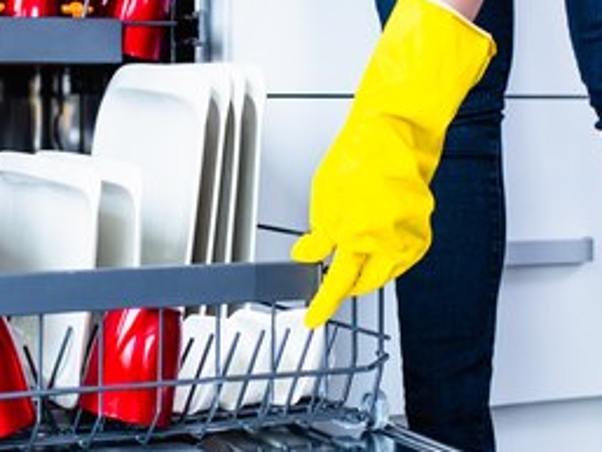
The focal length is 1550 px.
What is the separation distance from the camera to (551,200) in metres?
1.69

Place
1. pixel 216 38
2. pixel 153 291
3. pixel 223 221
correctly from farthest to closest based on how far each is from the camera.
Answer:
1. pixel 216 38
2. pixel 223 221
3. pixel 153 291

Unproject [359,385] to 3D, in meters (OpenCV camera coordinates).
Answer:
(0.06, 0.16, 1.54)

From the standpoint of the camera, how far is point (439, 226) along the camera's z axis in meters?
1.34

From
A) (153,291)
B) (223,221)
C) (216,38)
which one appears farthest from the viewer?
(216,38)

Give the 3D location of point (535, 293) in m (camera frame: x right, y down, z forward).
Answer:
(0.25, 0.07, 1.68)

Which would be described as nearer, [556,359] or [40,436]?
[40,436]

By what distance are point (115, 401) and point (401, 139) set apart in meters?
0.25

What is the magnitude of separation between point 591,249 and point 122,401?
2.74 feet

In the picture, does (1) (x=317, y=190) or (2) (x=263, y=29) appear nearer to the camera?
(1) (x=317, y=190)

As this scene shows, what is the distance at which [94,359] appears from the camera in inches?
40.9

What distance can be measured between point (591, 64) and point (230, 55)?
36cm

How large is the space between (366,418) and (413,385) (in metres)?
0.27

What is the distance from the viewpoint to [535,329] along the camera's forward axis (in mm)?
1684

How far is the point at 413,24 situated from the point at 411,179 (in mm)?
96

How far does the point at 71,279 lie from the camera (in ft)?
2.81

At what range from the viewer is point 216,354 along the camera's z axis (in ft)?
3.39

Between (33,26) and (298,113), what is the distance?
327 mm

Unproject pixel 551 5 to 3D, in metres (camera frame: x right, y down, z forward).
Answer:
(0.27, -0.24, 1.69)

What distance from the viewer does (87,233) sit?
3.47 ft

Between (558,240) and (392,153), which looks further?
(558,240)

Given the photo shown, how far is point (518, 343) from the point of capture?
1678 millimetres

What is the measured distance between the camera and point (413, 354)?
4.40 feet
